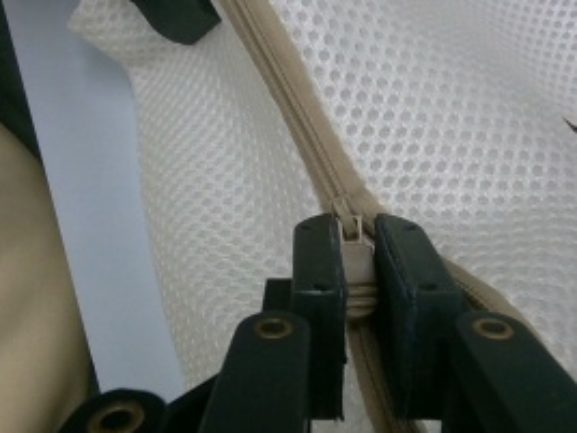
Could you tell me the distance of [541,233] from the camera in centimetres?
10.9

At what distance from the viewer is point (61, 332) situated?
0.204 meters

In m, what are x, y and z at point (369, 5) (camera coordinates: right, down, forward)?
(0.020, -0.051, 0.113)

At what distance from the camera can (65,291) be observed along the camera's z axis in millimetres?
212

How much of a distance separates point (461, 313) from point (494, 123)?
0.060 m

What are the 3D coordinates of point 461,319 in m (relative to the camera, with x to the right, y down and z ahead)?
(0.027, 0.016, 0.070)

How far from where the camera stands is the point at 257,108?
0.130m

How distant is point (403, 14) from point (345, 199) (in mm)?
55

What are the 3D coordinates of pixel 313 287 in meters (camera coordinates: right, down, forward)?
(0.004, 0.012, 0.075)

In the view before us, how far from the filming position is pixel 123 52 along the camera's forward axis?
186mm

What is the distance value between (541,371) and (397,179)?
0.189 feet

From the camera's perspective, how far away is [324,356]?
0.251ft

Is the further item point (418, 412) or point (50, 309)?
point (50, 309)

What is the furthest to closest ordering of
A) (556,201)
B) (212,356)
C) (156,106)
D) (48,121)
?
(48,121) > (156,106) > (212,356) > (556,201)

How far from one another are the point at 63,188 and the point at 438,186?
0.160 metres

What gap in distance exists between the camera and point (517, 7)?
0.169 m

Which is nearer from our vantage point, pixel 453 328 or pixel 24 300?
pixel 453 328

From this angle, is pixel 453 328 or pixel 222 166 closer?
pixel 453 328

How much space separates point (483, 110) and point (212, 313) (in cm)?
9.1

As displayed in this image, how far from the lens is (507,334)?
2.59 inches

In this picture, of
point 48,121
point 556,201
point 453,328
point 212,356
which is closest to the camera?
point 453,328

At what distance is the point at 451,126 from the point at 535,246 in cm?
3.5

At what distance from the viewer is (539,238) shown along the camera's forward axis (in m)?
0.109
